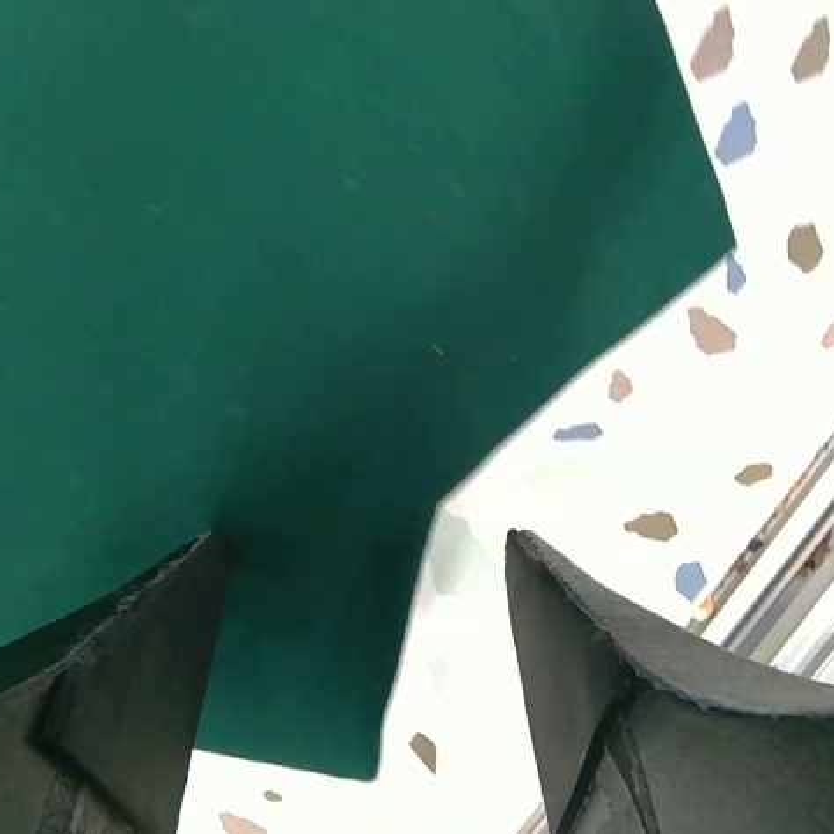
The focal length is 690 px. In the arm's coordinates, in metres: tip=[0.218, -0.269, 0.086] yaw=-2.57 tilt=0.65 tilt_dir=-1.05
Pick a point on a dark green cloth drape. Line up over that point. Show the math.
Dark green cloth drape: pixel (189, 268)
Spot straight below the gripper: (367, 523)
Gap right in the picture: about -0.037 m
Gap up in the picture: about 0.057 m
Picture right, in the arm's axes = (cos(yaw), sin(yaw)) = (cos(-2.57), sin(-2.57)) = (-0.841, -0.541)
Picture up, in the arm's axes = (-sin(yaw), cos(yaw)) = (0.541, -0.841)
Move = gap right * picture right + gap up * picture up = -0.037 * (-0.841, -0.541) + 0.057 * (0.541, -0.841) = (0.062, -0.028) m
Target = tip + move = (0.218, -0.269) + (0.062, -0.028) = (0.280, -0.297) m
Length of the move = sqrt(0.062^2 + (-0.028)^2) = 0.068 m
Lined up to begin with (within 0.02 m)? 0.068 >= 0.02, so no
